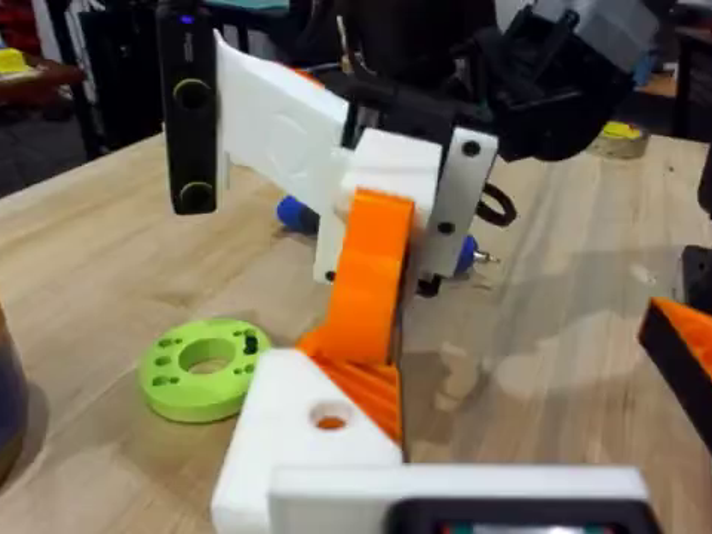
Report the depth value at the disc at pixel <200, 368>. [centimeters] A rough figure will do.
39
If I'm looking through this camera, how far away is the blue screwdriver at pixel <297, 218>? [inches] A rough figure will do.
22
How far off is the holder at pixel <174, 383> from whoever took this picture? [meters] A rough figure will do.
0.37
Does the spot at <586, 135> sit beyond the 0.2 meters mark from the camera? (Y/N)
Y
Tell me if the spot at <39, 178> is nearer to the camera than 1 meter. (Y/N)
N
